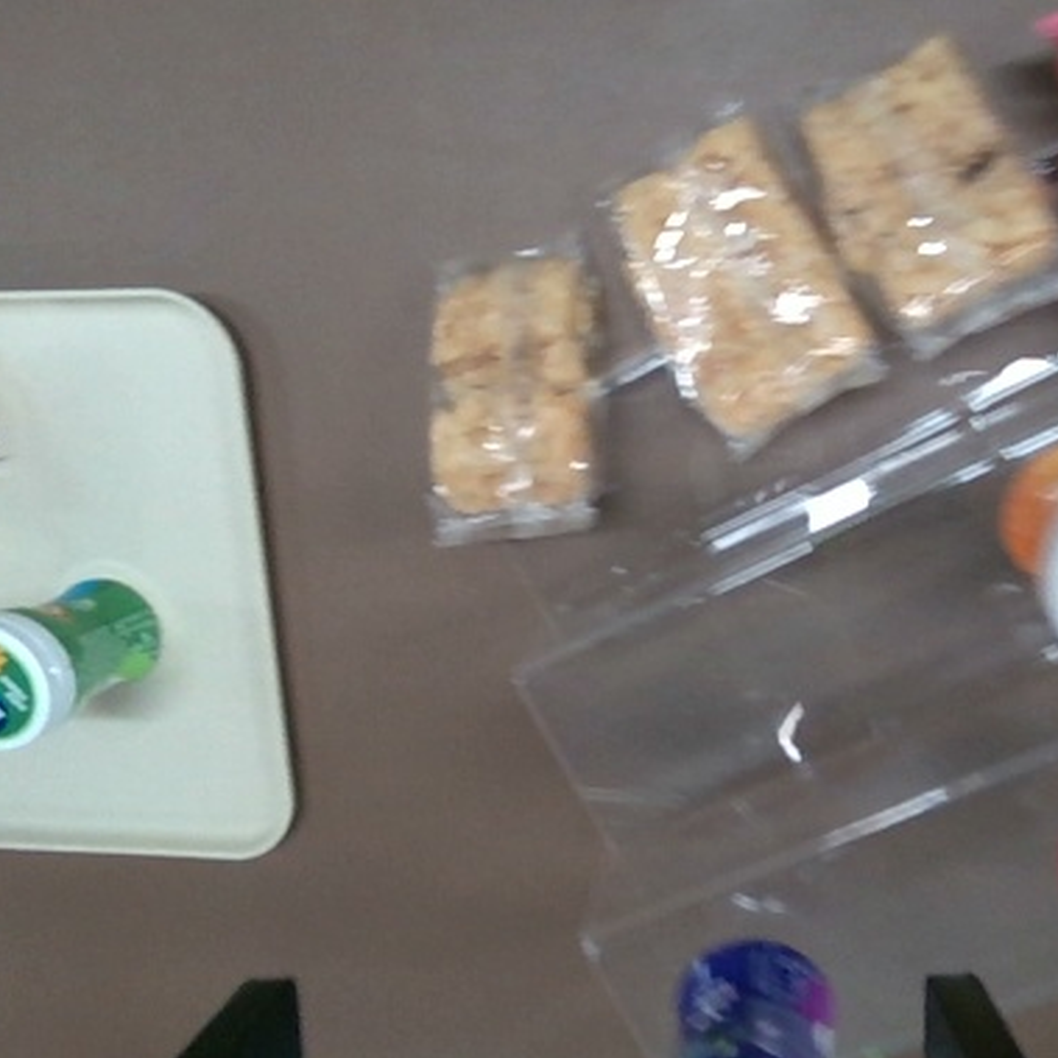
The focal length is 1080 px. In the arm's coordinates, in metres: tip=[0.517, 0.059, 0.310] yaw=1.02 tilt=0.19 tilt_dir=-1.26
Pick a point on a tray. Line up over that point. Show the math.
Tray: at (124, 478)
Where the gripper would land: (760, 545)
Offset right in the picture ≈ -0.285 m
Offset up in the picture ≈ 0.030 m
Picture right, in the arm's axes = (cos(yaw), sin(yaw)) = (cos(1.02), sin(1.02)) = (0.523, 0.852)
Picture up, in the arm's axes = (-sin(yaw), cos(yaw)) = (-0.852, 0.523)
Move = offset right × picture right + offset up × picture up = -0.285 × (0.523, 0.852) + 0.030 × (-0.852, 0.523) = (-0.175, -0.227) m
Target = tip + move = (0.517, 0.059) + (-0.175, -0.227) = (0.342, -0.168) m
Length of the move = √((-0.175)² + (-0.227)²) = 0.287 m
Lined up before moving (within 0.02 m)? 0.287 ≥ 0.02, so no
